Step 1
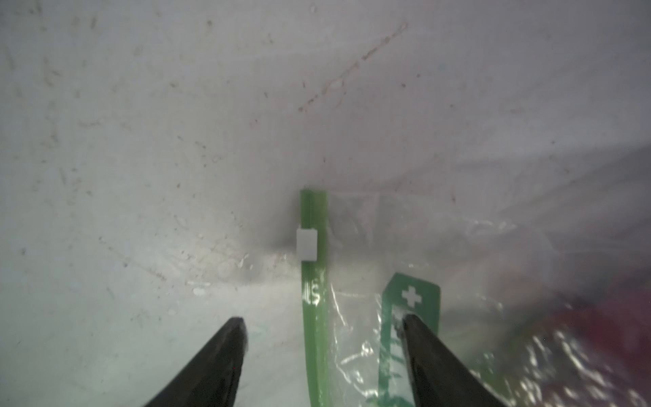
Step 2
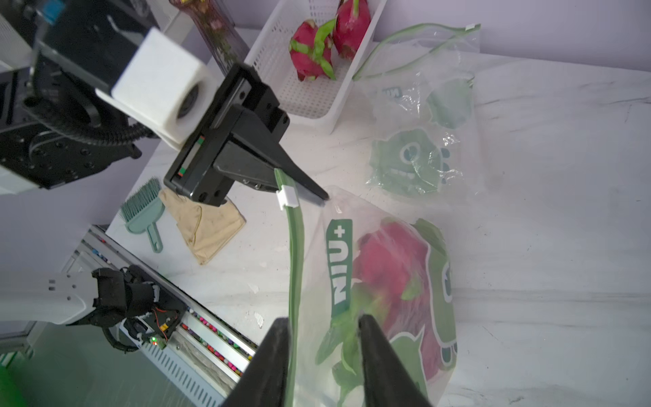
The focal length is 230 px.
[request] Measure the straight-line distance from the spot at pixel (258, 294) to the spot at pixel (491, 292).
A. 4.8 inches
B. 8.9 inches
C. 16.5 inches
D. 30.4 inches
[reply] C
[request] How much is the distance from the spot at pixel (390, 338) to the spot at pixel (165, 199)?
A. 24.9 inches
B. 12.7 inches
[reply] A
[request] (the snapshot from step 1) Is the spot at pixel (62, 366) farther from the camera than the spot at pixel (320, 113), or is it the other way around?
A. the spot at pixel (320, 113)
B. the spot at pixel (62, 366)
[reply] B
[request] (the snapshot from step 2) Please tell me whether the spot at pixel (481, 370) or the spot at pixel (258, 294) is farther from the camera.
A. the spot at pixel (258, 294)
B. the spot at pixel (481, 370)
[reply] A
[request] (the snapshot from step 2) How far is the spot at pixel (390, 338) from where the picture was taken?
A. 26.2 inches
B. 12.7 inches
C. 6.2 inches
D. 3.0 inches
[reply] C
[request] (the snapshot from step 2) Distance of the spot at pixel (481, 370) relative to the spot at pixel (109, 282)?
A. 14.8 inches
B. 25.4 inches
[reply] B
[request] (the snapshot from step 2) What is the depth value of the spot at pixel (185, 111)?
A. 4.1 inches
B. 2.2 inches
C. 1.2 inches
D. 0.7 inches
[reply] A
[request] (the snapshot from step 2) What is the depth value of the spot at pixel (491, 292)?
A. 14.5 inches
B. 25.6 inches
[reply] A
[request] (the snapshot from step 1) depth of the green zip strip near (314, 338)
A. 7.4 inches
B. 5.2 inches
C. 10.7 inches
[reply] B
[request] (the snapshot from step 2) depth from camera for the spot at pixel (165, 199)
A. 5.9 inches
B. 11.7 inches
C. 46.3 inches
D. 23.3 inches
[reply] D
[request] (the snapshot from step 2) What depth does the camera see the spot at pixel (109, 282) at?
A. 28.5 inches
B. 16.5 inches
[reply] B
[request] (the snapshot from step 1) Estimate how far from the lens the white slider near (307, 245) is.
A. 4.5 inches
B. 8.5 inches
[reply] A
